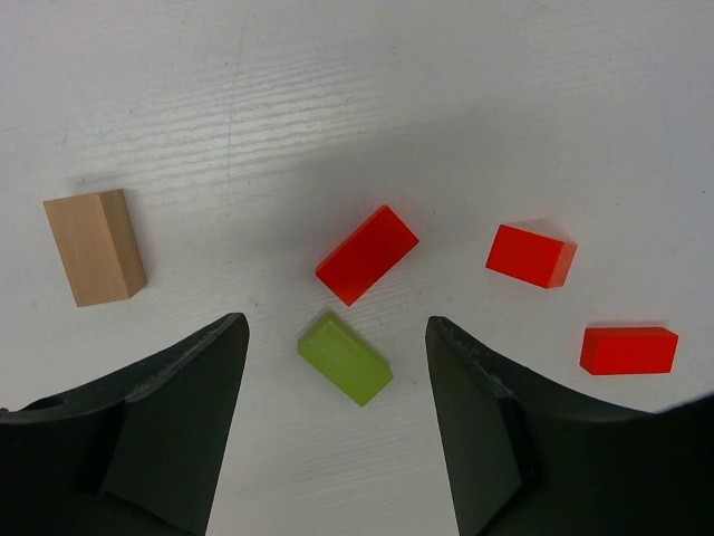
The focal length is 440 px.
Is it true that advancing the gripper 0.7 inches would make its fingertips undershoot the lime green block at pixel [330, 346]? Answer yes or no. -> yes
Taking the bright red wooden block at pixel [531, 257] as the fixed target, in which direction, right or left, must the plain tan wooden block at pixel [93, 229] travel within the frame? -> right
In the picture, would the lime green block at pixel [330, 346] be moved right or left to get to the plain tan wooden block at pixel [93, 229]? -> left
